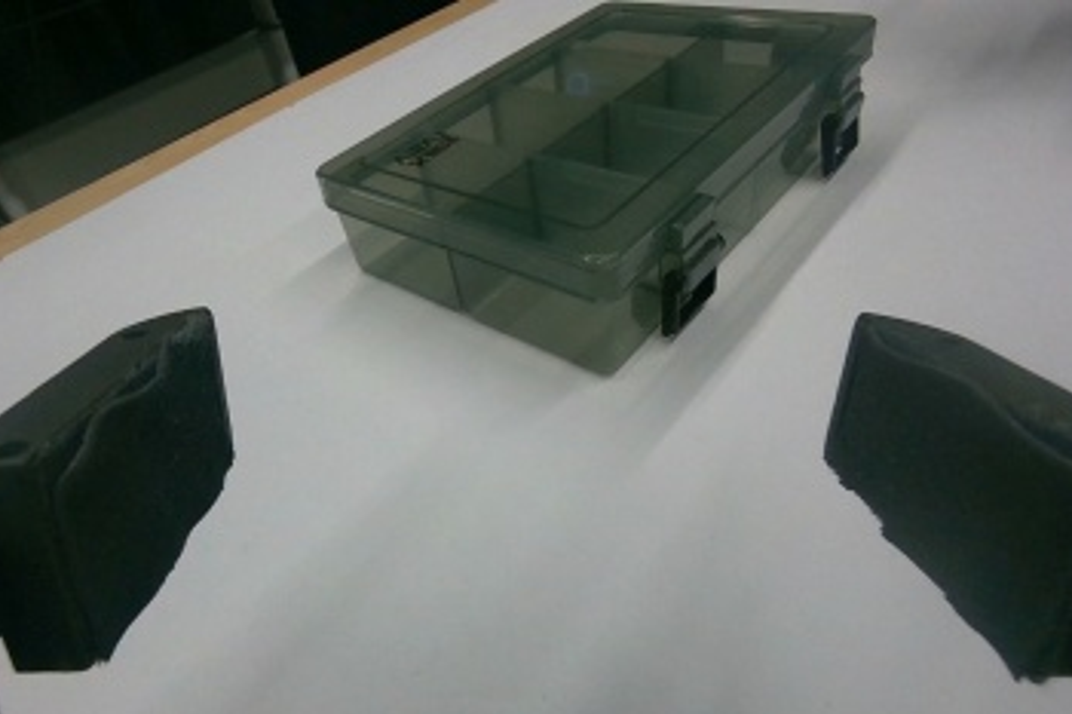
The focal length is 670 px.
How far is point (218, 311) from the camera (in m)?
0.28
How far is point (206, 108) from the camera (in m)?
1.67
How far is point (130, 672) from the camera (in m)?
0.16
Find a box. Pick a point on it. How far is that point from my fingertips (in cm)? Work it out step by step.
Where the fingertips would meet: pixel (510, 339), depth: about 10.8 cm
Box: pixel (555, 197), depth: about 22.8 cm
Forward = object depth - fingertip depth = 22.8 - 10.8 = 12.0 cm
Right of the fingertips: about 2.1 cm
Down from the fingertips: about -5.4 cm
Total distance = sqrt(forward^2 + right^2 + down^2) = sqrt(12.0^2 + 2.1^2 + (-5.4)^2) = 13.3 cm
